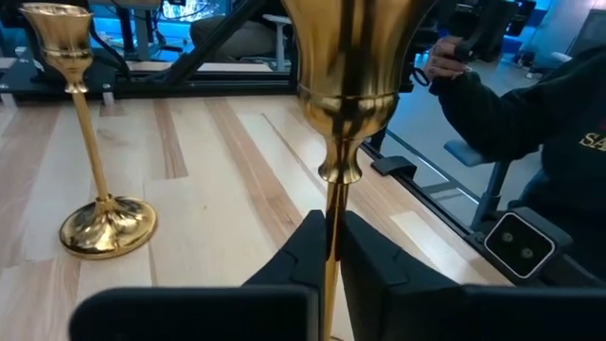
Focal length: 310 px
**Estimate how far from the lens point (76, 53) is. Measure in mm. Return JSON.**
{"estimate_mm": 175}

**Where along the depth axis is point (581, 319), counting from the camera, in mm? Return JSON.**
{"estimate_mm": 36}

**Depth-wise, point (543, 259) or point (286, 201): which comes first? Return JSON.**
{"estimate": "point (543, 259)"}

**Please report the distance between the lens and point (25, 126). Measure in mm. Return JSON.**
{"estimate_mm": 363}

**how far away is point (468, 144) from the camera in this shot
Measure in mm. Return JSON.**
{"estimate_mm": 712}

**Point (186, 59) — depth, in mm? Return JSON.**
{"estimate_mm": 477}

